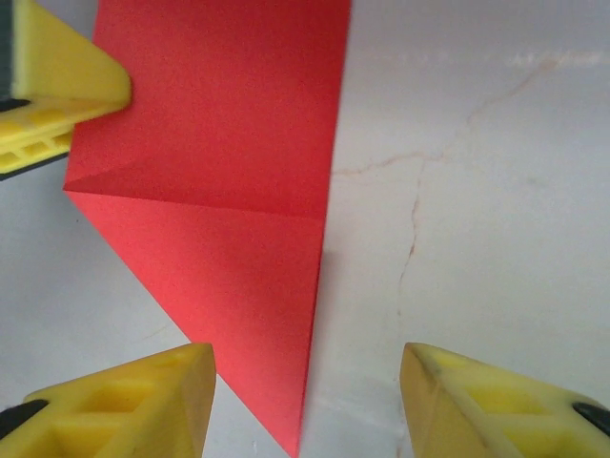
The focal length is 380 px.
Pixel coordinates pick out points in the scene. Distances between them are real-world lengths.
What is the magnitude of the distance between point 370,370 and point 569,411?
0.084m

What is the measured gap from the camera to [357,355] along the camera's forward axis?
14.2 centimetres

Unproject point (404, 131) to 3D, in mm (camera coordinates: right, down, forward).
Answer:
(38, -37, 141)

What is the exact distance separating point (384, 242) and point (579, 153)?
6.8 centimetres

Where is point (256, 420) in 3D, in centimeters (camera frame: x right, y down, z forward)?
(-2.0, 8.1, 15.7)

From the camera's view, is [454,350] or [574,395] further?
[454,350]

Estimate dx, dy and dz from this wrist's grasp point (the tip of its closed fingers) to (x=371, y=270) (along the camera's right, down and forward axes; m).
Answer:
(0.024, -0.018, 0.048)

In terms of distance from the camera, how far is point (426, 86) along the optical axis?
5.45 inches

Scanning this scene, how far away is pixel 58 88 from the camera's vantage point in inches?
4.69

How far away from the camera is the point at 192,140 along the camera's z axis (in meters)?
0.151

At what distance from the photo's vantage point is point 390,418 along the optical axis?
135 millimetres

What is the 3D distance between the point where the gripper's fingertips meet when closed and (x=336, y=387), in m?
0.058

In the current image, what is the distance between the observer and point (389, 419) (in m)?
0.135

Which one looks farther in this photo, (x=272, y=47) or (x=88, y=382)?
(x=272, y=47)

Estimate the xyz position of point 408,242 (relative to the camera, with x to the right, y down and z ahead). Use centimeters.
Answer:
(3.9, 0.5, 13.7)

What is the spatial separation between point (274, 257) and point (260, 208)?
0.020 m

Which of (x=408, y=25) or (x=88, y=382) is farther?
(x=408, y=25)

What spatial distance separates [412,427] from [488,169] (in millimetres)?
88

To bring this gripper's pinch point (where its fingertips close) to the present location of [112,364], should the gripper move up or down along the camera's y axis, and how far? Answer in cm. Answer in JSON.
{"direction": "down", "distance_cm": 3.6}

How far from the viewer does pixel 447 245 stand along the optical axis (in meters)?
0.132

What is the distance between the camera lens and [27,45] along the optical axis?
4.44 inches

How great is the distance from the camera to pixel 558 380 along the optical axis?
0.116 metres

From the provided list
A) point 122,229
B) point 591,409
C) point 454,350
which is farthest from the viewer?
point 122,229

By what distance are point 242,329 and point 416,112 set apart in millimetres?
108

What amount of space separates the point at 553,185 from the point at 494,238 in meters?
0.024

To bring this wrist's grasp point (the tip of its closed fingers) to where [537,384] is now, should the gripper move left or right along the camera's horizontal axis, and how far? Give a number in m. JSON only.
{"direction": "right", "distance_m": 0.043}

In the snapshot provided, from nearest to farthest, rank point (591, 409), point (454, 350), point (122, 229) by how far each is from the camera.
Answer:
point (591, 409) → point (454, 350) → point (122, 229)
